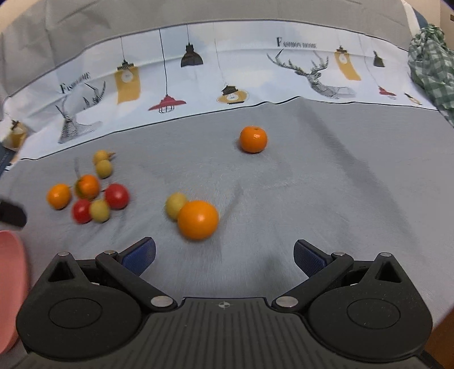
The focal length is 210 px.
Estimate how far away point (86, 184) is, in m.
0.24
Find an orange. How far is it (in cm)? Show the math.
Pixel: (197, 220)
Edge pixels: (177, 220), (218, 220)
Apparent span = 218 - 177 = 41 px
Actual span ≈ 3.9 cm
Distance from the camera = focal length * actual span / apparent span = 210 * 3.9 / 41 = 20.0 cm
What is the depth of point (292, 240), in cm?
19.4
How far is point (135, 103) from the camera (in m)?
0.43
